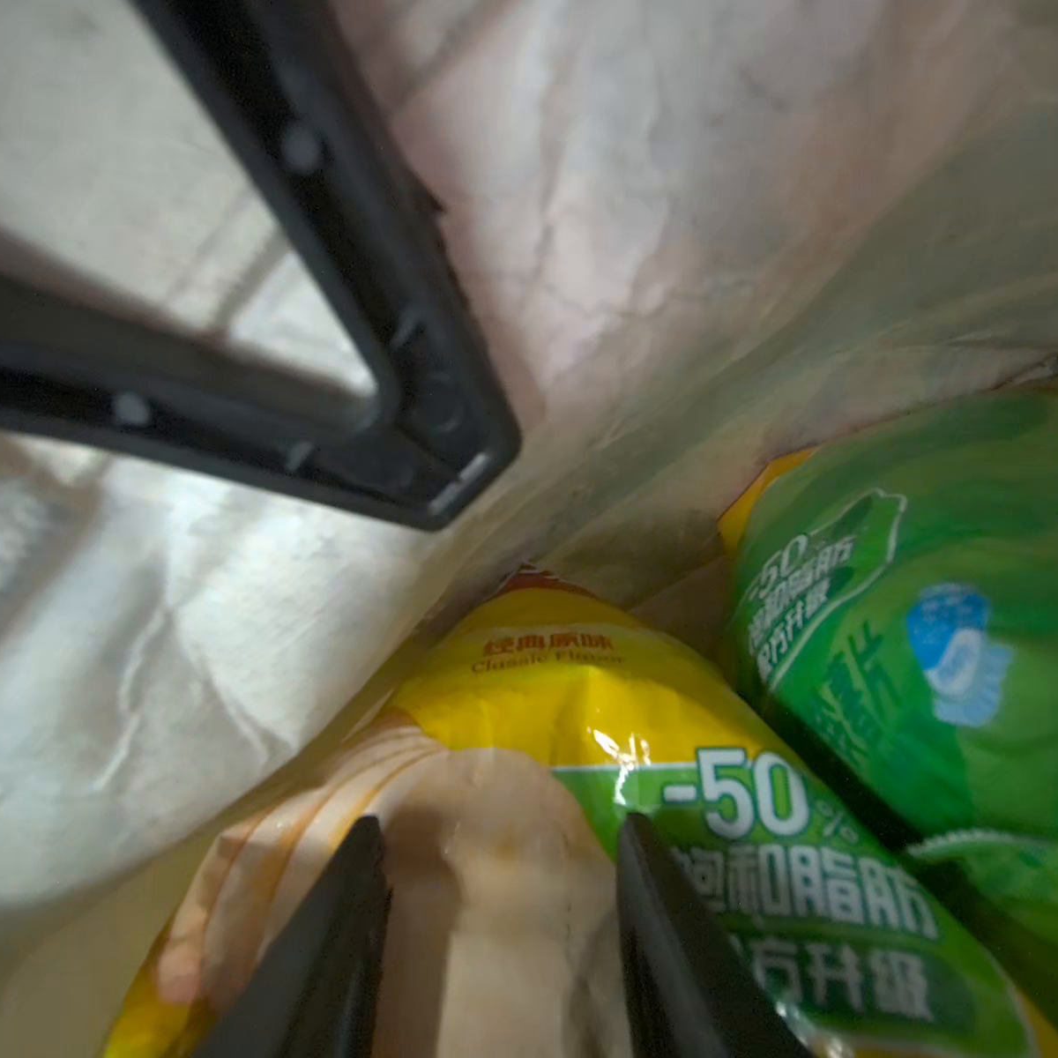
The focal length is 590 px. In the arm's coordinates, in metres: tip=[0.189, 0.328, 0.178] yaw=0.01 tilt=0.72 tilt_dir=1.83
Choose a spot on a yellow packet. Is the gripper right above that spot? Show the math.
Yellow packet: at (580, 706)
Where the gripper would land: (495, 853)
Offset right in the picture ~ 0.014 m
Offset up in the picture ~ 0.021 m
Picture right, in the arm's axes = (cos(yaw), sin(yaw)) = (cos(0.01), sin(0.01)) = (1.000, 0.010)
Picture up, in the arm's axes = (-sin(yaw), cos(yaw)) = (-0.010, 1.000)
Move = offset right * picture right + offset up * picture up = 0.014 * (1.000, 0.010) + 0.021 * (-0.010, 1.000) = (0.014, 0.021) m
New position = tip + move = (0.189, 0.328) + (0.014, 0.021) = (0.203, 0.349) m
Distance to move = sqrt(0.014**2 + 0.021**2) = 0.025 m
Lined up (within 0.02 m)? 0.025 >= 0.02, so no
